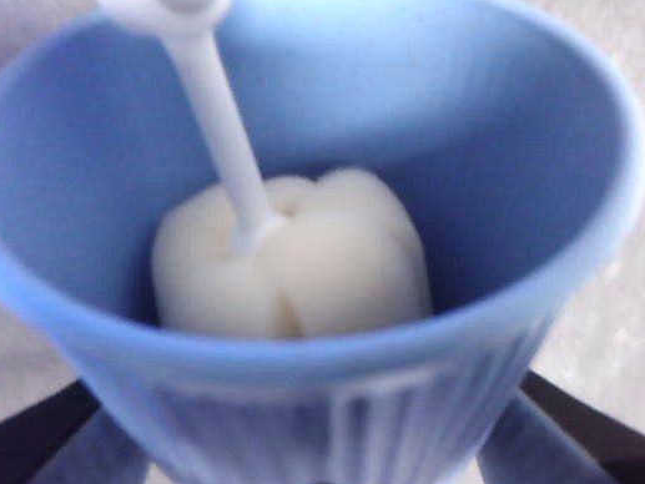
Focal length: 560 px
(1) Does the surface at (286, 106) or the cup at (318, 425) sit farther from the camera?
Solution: surface at (286, 106)
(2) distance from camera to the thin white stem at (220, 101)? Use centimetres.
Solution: 10.1
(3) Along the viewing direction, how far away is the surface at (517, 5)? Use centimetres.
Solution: 8.7
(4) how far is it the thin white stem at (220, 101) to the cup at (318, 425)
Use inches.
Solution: 2.5
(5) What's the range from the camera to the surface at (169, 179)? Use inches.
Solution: 4.3
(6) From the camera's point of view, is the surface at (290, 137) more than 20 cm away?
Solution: No.
